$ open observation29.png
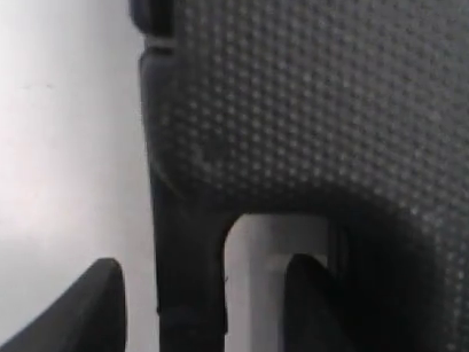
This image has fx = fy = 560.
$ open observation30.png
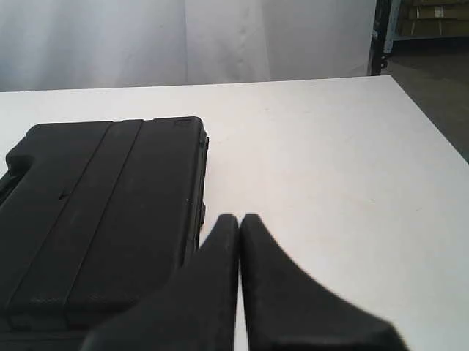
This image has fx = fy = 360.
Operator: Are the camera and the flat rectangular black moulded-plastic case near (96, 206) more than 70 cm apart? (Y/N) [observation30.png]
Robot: N
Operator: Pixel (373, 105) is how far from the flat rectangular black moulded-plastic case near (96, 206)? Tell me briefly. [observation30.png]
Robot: 45 cm or so.
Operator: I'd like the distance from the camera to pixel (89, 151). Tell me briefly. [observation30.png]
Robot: Approximately 40 cm.
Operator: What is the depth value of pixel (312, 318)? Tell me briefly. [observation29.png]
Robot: 10 cm.
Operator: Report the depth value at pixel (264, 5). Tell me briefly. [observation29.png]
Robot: Around 8 cm.
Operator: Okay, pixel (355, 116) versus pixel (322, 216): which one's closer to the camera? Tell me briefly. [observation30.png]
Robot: I'd say pixel (322, 216).
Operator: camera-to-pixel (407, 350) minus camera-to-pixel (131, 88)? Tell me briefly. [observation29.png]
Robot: -5 cm, approximately.
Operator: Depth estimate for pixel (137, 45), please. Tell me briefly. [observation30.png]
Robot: It's 80 cm away.
